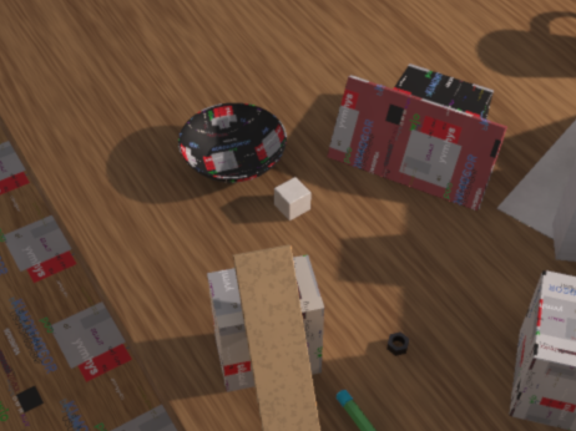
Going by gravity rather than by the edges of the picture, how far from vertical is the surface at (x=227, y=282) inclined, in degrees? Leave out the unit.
90

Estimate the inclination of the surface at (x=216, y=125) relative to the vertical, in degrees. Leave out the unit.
43

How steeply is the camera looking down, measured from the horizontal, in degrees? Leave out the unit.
49

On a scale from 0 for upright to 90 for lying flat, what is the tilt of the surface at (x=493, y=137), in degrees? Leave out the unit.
30

